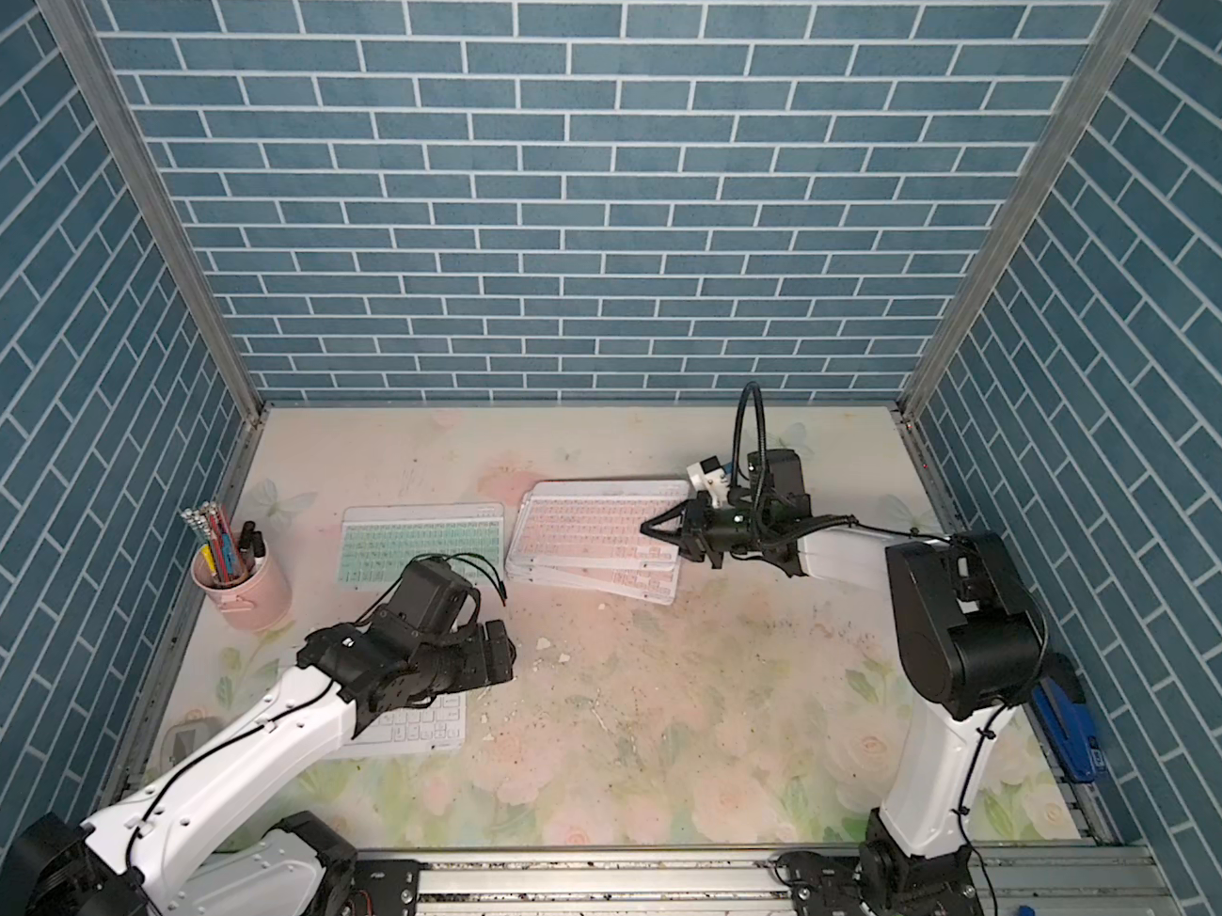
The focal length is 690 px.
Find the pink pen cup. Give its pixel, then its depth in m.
(261, 601), 0.907 m
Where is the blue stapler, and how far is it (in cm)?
(1065, 722), 88.7 cm
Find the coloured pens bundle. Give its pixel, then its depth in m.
(230, 556), 0.886 m
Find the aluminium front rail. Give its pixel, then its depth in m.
(727, 899), 0.766 m
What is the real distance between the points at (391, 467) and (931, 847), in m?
0.87
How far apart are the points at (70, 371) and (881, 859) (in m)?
1.02
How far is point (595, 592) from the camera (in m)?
0.99
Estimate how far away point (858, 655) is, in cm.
94.3
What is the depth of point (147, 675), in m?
0.96
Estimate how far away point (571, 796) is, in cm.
82.3
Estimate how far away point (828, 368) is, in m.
1.22
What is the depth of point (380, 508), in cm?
109.3
